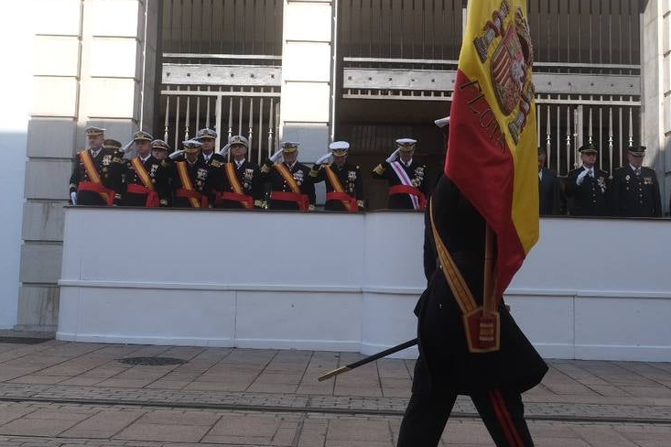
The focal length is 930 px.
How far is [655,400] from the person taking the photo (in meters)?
7.54

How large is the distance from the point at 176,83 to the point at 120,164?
220cm

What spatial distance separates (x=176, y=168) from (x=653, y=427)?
697 cm

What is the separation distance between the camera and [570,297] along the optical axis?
1025 cm

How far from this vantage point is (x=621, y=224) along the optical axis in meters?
10.2

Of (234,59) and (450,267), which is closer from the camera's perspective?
(450,267)

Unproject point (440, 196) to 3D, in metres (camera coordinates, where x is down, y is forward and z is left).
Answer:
(-0.12, 4.11, -0.47)

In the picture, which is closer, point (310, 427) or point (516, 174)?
point (516, 174)

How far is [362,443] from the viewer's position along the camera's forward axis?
223 inches

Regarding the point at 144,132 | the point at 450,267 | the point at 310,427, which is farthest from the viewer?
the point at 144,132

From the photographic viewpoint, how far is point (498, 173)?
397 centimetres

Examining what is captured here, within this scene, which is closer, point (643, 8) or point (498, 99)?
point (498, 99)

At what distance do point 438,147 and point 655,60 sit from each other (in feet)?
18.3

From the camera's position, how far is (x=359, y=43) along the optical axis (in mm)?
13663

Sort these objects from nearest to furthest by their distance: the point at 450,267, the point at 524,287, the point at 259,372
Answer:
the point at 450,267
the point at 259,372
the point at 524,287

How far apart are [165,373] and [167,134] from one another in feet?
18.1

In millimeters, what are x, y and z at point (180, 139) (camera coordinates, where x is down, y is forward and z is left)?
(-1198, 13332, 2199)

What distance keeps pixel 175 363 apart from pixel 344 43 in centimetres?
627

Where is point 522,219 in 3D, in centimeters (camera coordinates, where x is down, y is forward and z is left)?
(-2, 408, -83)

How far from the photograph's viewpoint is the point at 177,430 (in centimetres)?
592

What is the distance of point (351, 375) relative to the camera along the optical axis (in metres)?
8.82

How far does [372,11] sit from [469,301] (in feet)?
33.5

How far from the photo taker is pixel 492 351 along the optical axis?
12.9 ft
